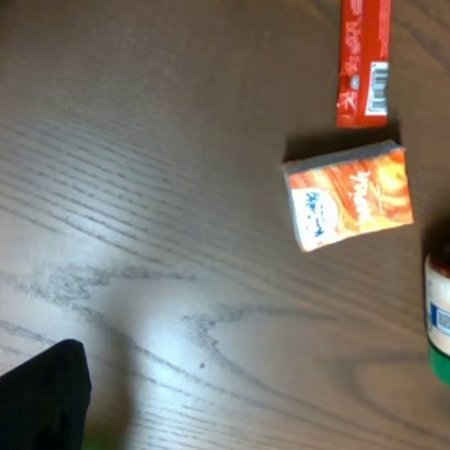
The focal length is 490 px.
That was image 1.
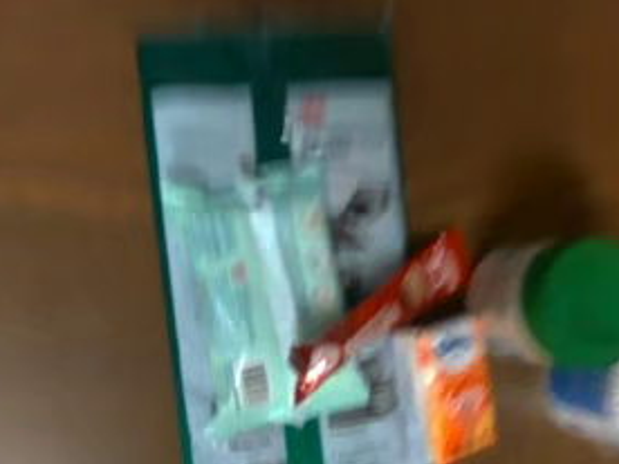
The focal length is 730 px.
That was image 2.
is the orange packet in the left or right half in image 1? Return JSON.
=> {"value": "right"}
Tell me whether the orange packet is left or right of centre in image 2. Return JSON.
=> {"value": "right"}
